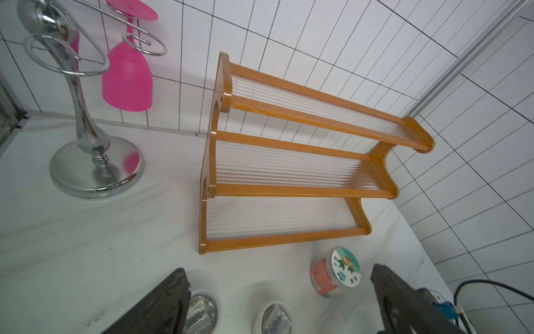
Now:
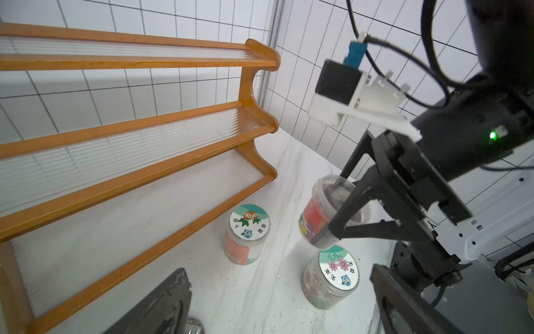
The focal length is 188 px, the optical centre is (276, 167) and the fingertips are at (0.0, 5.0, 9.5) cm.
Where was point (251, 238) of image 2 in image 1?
[343, 282]
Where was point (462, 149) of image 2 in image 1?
out of view
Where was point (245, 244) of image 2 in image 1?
[335, 282]
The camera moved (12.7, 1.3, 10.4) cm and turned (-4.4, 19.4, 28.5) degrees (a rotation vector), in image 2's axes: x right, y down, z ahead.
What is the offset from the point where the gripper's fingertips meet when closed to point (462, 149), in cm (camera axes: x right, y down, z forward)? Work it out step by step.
Match in image 1: out of view, so can't triangulate
Depth ≈ 14.1 cm
Right of the camera = (x − centre x) × depth ÷ focal length = (462 − 276) × 14.1 ÷ 188 = 13.9 cm
Down from the camera = (y − centre y) × depth ÷ focal length = (149 − 167) × 14.1 ÷ 188 = -1.3 cm
From the fingertips = (right, down, depth) − fingertips = (13.9, -1.3, 14.1) − (0.0, 5.0, 9.5) = (13.9, -6.3, 4.6) cm
Between the fingers? no
